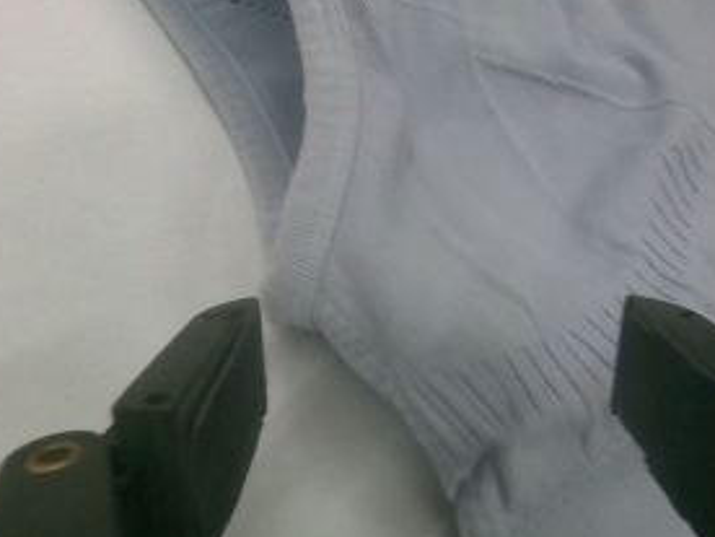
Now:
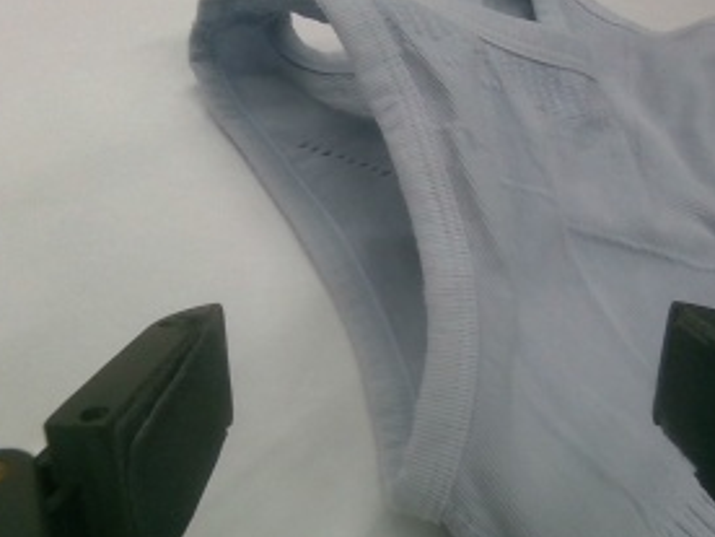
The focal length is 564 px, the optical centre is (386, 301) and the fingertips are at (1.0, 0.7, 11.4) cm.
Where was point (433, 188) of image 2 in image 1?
[322, 6]
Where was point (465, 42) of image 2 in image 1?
out of view
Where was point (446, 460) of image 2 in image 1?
[313, 249]
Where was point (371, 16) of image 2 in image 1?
out of view
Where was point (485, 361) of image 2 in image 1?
[363, 154]
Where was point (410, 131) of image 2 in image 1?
out of view
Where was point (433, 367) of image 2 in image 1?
[306, 158]
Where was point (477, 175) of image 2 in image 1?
out of view
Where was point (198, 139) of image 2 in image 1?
out of view
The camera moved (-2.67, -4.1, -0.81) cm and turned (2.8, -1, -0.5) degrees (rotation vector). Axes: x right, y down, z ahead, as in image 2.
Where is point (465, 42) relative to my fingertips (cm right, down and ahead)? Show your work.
In image 1: out of view, so can't triangulate
Depth ≈ 16.7 cm
Right of the camera = (x - centre x) * depth / focal length = (465 - 386) * 16.7 / 564 = 2.3 cm
Down from the camera = (y - centre y) * depth / focal length = (42 - 301) * 16.7 / 564 = -7.7 cm
Offset = (right, down, depth) - fingertips = (2.3, -7.7, 16.7) - (1.0, 0.7, 11.4) = (1.3, -8.4, 5.3) cm
Would closing now pinch that exact spot? no
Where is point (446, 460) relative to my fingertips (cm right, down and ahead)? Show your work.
In image 1: (313, 249)
Lens distortion: small
Corrected for the turn = (313, 249) rotated by (-2.8, 1, 0.5) degrees = (324, 276)
Disparity in y = 276 - 460 = -184 px
Pixels from centre = 276 - 301 = -25 px
Depth = (focal length * move down - pixels from centre * move ahead) / disparity = (564 * (-4.1) - (-25) * (-0.81)) / (-184) = (-2312.4 - 20.25) / (-184) = -2332.65 / (-184) = 12.7 cm
Right of the camera = (x - centre x) * depth / focal length = (446 - 386) * 12.7 / 564 = 1.4 cm
Down from the camera = (y - centre y) * depth / focal length = (460 - 301) * 12.7 / 564 = 3.6 cm
Offset = (right, down, depth) - fingertips = (1.4, 3.6, 12.7) - (1.0, 0.7, 11.4) = (0.4, 2.9, 1.3) cm
Would closing now pinch that exact spot? no
